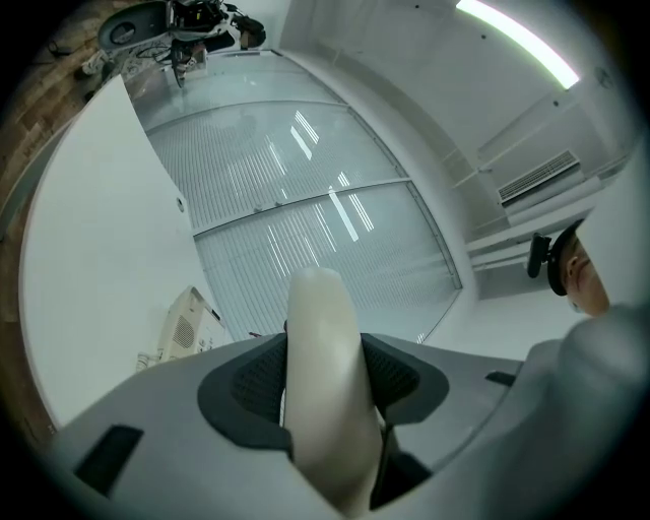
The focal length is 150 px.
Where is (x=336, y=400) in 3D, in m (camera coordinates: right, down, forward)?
(0.006, 0.073, 0.062)

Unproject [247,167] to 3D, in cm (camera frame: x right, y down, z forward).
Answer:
(-43.7, -51.4, 73.8)

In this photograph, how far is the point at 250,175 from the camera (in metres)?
0.733

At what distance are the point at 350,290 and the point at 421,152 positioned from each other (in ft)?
6.481

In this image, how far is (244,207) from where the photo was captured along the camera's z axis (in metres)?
0.680

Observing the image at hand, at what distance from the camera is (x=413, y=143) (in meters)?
1.505

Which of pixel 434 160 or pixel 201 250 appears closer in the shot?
pixel 201 250

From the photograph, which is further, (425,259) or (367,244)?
(425,259)

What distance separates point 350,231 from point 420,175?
1.154 metres

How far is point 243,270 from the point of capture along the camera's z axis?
0.629 metres

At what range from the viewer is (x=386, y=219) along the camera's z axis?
98.3 centimetres

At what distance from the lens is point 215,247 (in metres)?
0.608

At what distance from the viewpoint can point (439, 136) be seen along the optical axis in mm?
1503

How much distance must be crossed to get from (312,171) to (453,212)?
156.1 centimetres

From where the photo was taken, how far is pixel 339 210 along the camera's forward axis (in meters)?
0.868

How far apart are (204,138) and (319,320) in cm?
127.1

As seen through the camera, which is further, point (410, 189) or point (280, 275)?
point (410, 189)

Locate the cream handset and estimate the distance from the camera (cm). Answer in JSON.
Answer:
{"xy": [319, 335], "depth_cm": 8.8}
